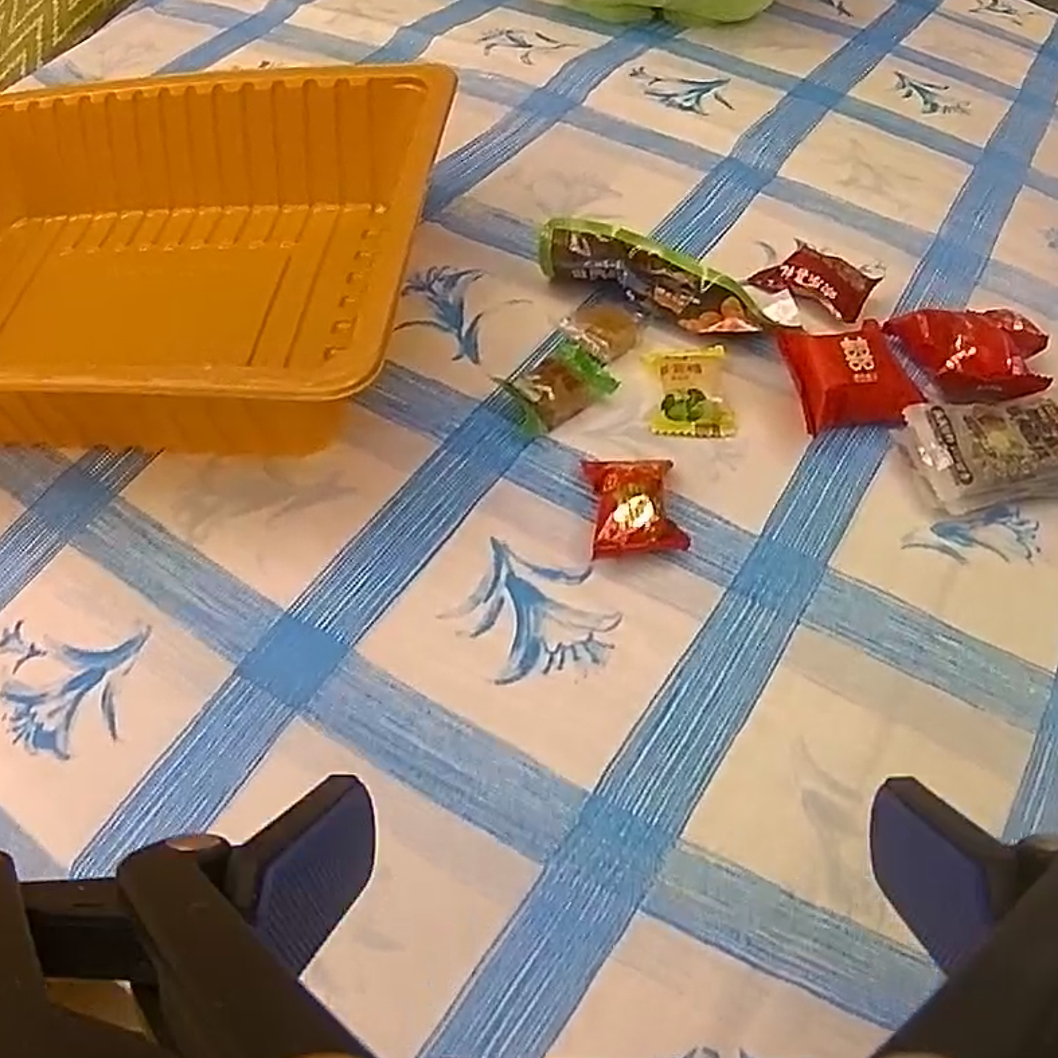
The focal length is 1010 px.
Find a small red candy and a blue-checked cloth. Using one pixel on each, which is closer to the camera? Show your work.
Small red candy: pixel (847, 374), depth: about 37.0 cm
Blue-checked cloth: pixel (623, 768), depth: about 29.8 cm
Depths: 29.8 < 37.0
Closer: blue-checked cloth
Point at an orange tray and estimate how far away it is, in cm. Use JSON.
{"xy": [129, 265], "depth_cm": 42.2}
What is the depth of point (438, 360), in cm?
39.6
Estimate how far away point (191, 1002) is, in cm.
6.7
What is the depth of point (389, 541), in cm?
34.2
